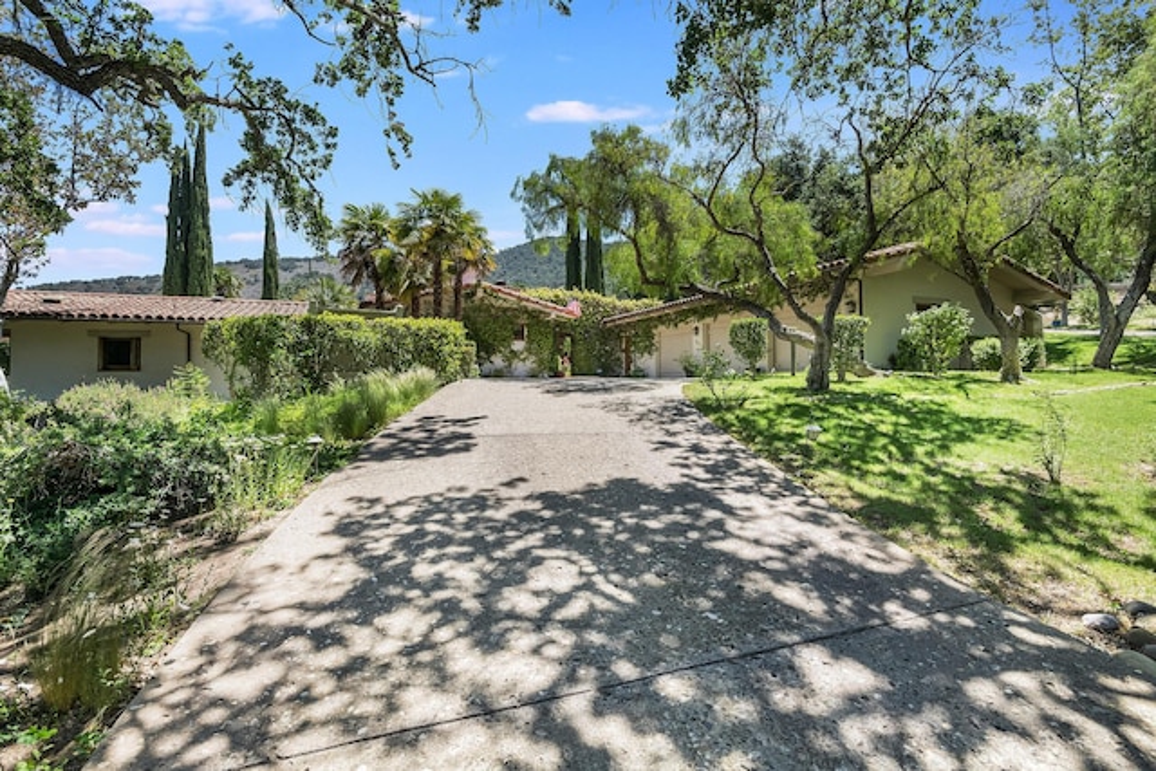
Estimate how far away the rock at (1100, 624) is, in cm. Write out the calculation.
Endpoints: (1081, 619), (1120, 625)
True span ≈ 25.0 cm
Apparent span = sqrt((1120 - 1081)^2 + (625 - 619)^2) = 39 px
Focal length ≈ 580 px
Distance = focal length * true span / apparent span = 580 * 25.0 / 39 = 371.8 cm
